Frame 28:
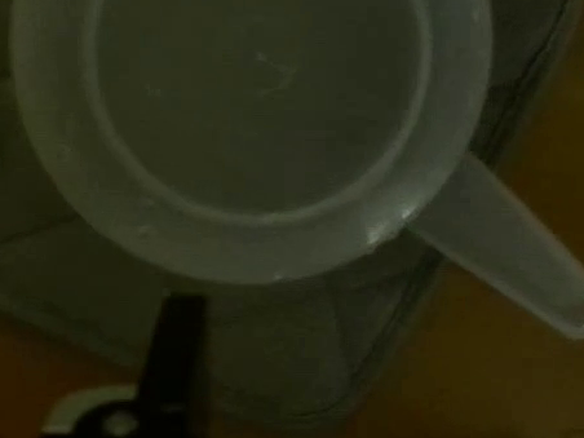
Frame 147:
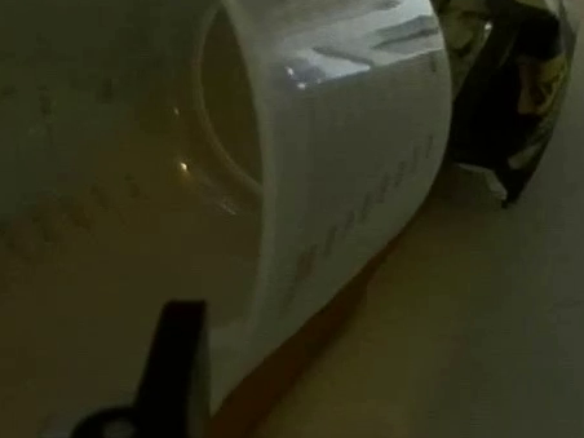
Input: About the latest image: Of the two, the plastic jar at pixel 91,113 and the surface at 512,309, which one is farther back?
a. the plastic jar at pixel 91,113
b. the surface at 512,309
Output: b
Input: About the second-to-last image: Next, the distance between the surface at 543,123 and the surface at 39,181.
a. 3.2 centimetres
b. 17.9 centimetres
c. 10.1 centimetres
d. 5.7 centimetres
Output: b
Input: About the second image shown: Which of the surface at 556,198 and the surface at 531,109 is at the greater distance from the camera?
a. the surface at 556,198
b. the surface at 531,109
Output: a
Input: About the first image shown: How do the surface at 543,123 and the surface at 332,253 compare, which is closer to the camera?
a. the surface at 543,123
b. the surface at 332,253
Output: b
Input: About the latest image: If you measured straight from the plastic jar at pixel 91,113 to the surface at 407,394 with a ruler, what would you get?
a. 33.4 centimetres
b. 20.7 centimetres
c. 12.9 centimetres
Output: b
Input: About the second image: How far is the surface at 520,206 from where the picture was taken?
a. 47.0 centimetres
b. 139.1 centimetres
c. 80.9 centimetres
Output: a
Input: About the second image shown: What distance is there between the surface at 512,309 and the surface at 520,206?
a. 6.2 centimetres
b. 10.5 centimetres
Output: a
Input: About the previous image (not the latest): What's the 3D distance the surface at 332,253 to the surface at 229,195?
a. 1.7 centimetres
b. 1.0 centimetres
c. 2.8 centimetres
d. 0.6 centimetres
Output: c
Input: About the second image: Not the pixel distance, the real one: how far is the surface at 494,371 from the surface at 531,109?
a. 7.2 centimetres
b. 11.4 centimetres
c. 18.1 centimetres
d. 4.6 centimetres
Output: b
